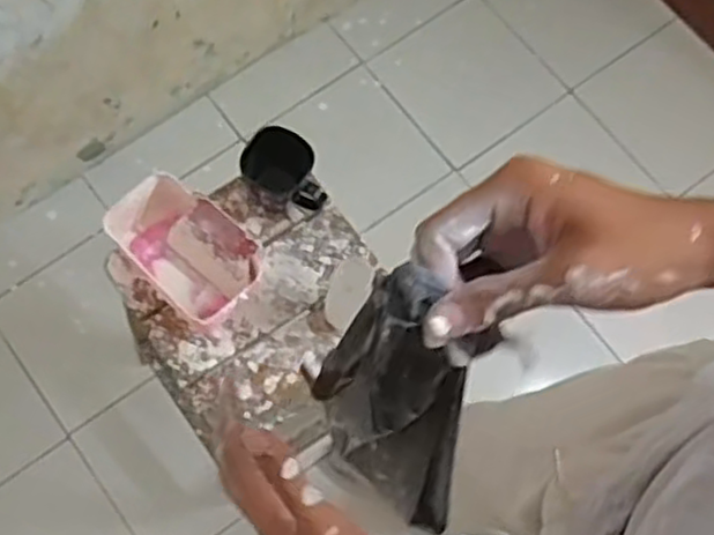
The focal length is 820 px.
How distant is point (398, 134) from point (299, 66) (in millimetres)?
244

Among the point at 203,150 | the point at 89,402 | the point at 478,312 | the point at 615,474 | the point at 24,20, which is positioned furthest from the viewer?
the point at 203,150

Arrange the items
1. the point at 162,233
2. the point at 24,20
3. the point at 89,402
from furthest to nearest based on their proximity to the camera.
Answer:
the point at 89,402, the point at 24,20, the point at 162,233

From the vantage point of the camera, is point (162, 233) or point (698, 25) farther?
point (698, 25)

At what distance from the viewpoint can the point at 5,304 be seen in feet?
4.894

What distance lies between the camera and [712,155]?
69.78 inches

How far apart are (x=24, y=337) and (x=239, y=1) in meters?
0.735

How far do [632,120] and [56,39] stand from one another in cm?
114.8

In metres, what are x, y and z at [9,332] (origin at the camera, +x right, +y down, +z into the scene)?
(-0.649, 0.119, 1.471)

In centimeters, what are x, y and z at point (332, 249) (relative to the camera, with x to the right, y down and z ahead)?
(-3.3, -2.3, 105.2)

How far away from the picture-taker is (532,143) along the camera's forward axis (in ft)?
5.781

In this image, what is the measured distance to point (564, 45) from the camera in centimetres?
178.3

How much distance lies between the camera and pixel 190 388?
3.202ft

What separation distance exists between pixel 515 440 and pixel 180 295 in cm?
43.6

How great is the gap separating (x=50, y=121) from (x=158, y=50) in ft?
0.752

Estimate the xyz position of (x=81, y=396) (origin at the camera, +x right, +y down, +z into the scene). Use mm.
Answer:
(-501, 234, 1436)

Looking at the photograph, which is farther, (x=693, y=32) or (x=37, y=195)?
(x=693, y=32)

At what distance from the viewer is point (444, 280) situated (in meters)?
0.380

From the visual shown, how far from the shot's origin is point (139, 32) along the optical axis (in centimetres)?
137.6

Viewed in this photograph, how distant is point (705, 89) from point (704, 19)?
0.149 metres

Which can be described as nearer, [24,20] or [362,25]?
[24,20]

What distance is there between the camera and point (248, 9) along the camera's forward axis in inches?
61.33

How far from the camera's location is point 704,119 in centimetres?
177.1
